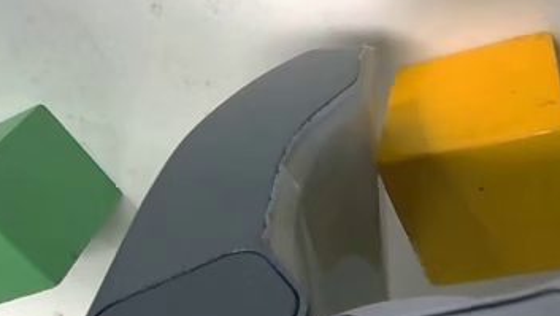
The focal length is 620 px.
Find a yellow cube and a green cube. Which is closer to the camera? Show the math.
Yellow cube: at (487, 159), depth ≈ 12.0 cm
Green cube: at (0, 205), depth ≈ 16.7 cm
Comparison: 12.0 < 16.7
Closer: yellow cube
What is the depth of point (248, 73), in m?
0.17
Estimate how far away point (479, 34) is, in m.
0.15
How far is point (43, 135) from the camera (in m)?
0.19
